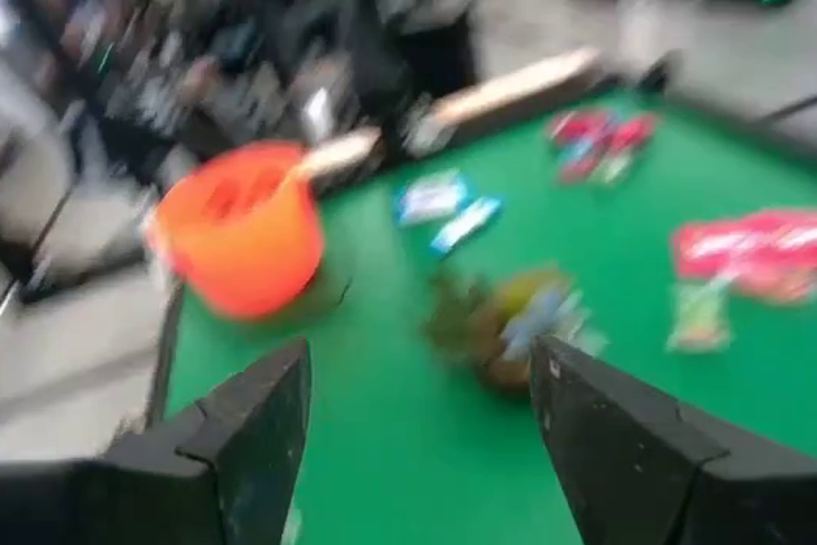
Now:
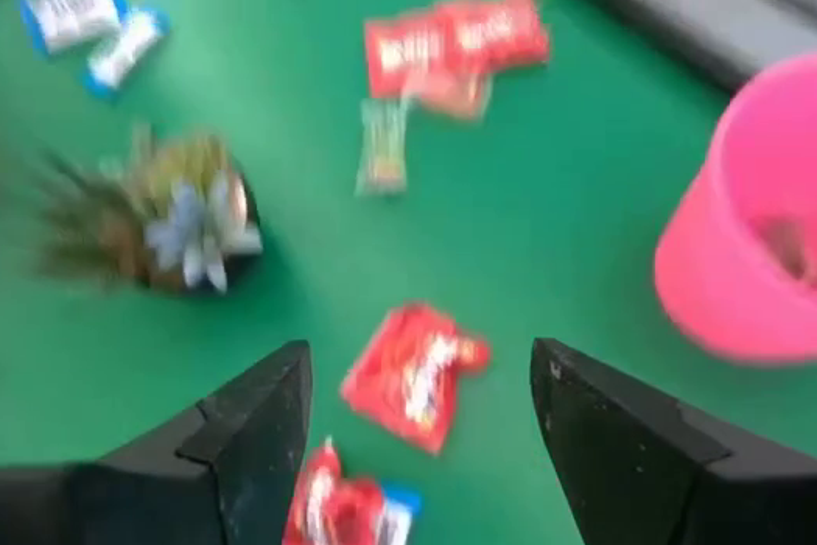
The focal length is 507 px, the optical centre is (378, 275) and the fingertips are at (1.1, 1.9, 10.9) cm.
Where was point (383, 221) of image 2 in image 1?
[695, 379]
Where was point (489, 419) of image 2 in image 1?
out of view
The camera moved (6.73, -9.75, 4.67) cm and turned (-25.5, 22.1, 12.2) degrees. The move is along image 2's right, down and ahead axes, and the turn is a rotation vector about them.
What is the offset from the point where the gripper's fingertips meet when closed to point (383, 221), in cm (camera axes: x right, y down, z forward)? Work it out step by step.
Match in image 1: (695, 379)
Lens distortion: small
Corrected for the turn = (695, 379) rotated by (25.5, -22.1, -12.2) degrees = (461, 107)
Disparity in y = 107 - 221 = -114 px
Pixels from centre = 107 - 275 = -168 px
Depth = (focal length * move down - pixels from centre * move ahead) / disparity = (507 * (-9.75) - (-168) * 4.67) / (-114) = (-4943.25 - (-784.56)) / (-114) = -4158.69 / (-114) = 36.5 cm
Right of the camera = (x - centre x) * depth / focal length = (383 - 378) * 36.5 / 507 = 0.4 cm
Down from the camera = (y - centre y) * depth / focal length = (221 - 275) * 36.5 / 507 = -3.9 cm
Offset = (right, down, depth) - fingertips = (0.4, -3.9, 36.5) - (1.1, 1.9, 10.9) = (-0.7, -5.8, 25.6) cm
Between the fingers? no
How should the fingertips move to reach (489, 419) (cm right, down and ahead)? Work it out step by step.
Match in image 1: out of view, so can't triangulate
Depth ~ 31.2 cm
Right of the camera = (x - centre x) * depth / focal length = (489 - 378) * 31.2 / 507 = 6.8 cm
Down from the camera = (y - centre y) * depth / focal length = (419 - 275) * 31.2 / 507 = 8.9 cm
Offset = (right, down, depth) - fingertips = (6.8, 8.9, 31.2) - (1.1, 1.9, 10.9) = (5.7, 7.0, 20.3) cm
Between the fingers? no
